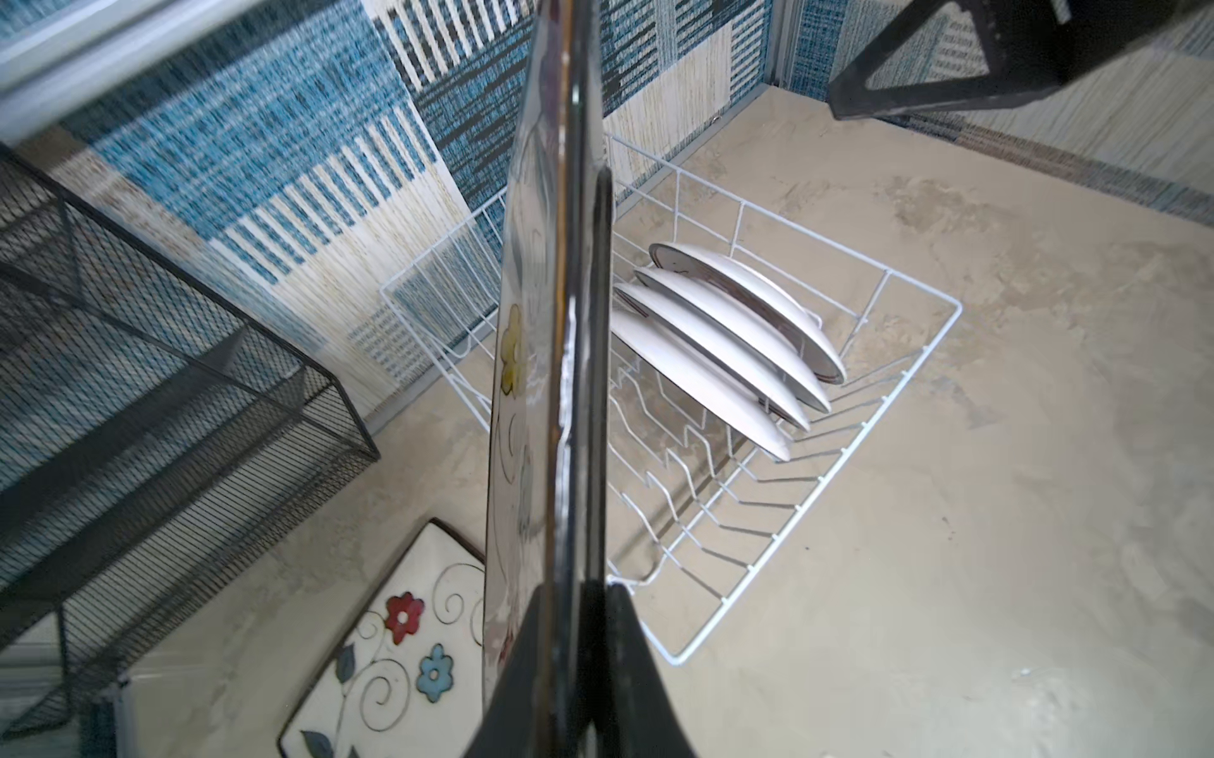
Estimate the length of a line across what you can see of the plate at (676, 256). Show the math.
Physical span: about 14.9 cm
Opposite edges: (670, 242), (841, 362)
Apparent span = sqrt((841 - 670)^2 + (362 - 242)^2) = 209 px
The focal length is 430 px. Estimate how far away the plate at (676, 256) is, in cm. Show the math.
Distance from the camera = focal length * physical span / apparent span = 430 * 14.9 / 209 = 30.7 cm
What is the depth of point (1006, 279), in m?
0.449
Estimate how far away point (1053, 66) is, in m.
0.161
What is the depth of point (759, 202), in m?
0.572
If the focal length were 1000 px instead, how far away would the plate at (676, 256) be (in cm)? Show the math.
Distance from the camera = focal length * physical span / apparent span = 1000 * 14.9 / 209 = 71.3 cm
